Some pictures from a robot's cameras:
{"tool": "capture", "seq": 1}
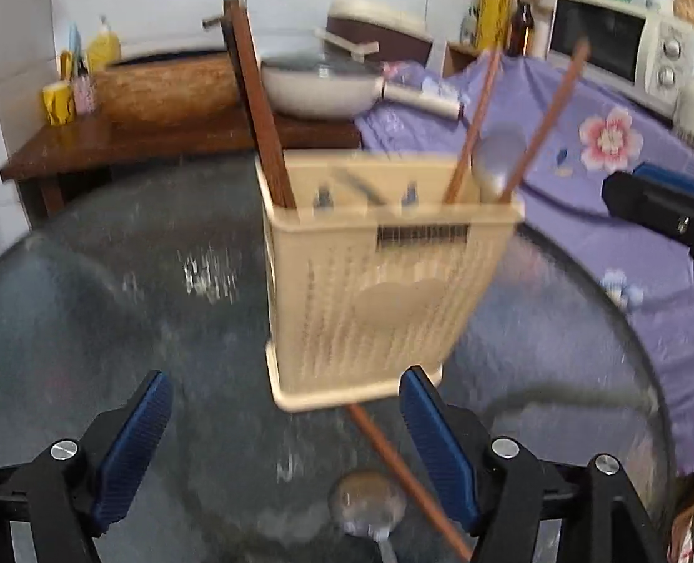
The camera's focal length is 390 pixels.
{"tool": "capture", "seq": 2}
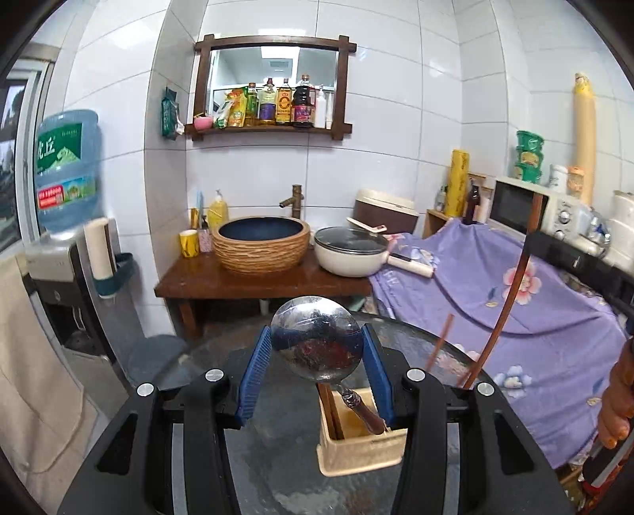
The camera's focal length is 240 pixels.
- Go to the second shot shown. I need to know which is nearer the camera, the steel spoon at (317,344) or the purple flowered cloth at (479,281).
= steel spoon
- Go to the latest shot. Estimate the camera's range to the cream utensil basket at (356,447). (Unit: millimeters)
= 217
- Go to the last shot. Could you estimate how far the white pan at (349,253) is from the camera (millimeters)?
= 809
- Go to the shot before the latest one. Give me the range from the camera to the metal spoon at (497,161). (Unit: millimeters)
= 207
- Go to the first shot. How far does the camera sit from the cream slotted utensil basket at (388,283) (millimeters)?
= 201
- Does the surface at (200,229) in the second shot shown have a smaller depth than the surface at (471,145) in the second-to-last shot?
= no
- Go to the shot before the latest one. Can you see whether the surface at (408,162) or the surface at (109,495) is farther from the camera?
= surface at (408,162)
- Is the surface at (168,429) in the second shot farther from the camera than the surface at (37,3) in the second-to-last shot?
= no
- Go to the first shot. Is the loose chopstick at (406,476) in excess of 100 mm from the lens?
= yes
